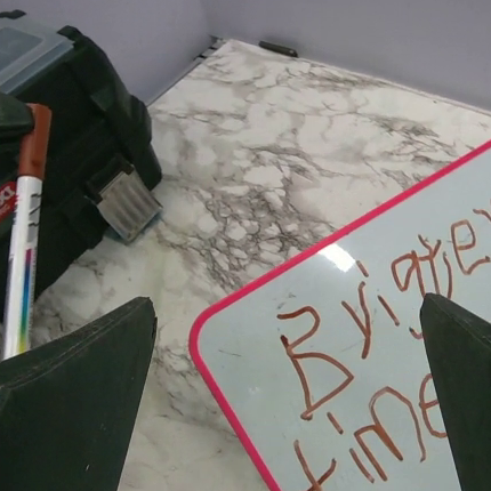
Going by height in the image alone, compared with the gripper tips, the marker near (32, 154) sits higher.
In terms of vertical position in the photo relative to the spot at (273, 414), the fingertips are further up.
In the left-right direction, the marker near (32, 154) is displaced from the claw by 0.125 m left.
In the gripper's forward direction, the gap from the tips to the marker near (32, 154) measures 0.092 m.
